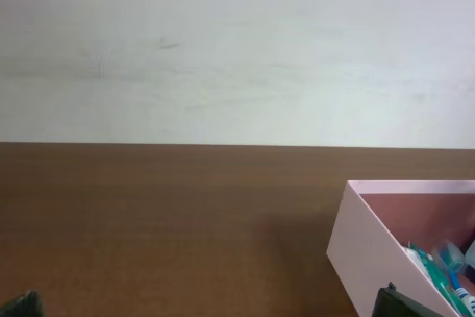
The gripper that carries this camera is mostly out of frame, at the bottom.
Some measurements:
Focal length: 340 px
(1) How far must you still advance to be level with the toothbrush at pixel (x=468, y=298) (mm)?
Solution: 160 mm more.
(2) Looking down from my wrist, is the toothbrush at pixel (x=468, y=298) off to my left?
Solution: No
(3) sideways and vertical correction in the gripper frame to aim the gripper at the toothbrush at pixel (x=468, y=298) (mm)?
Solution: Move 236 mm right and 152 mm down.
